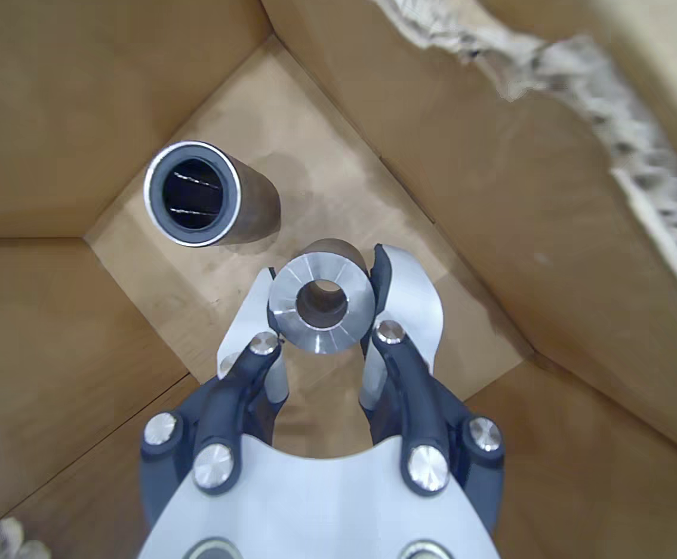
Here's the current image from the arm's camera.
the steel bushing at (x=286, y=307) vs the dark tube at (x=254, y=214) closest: The steel bushing.
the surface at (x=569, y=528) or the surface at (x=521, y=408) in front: The surface at (x=569, y=528).
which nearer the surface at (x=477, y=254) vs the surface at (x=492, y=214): The surface at (x=492, y=214).
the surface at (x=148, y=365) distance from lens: 7.8 inches.
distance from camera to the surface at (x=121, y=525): 5.0 inches.
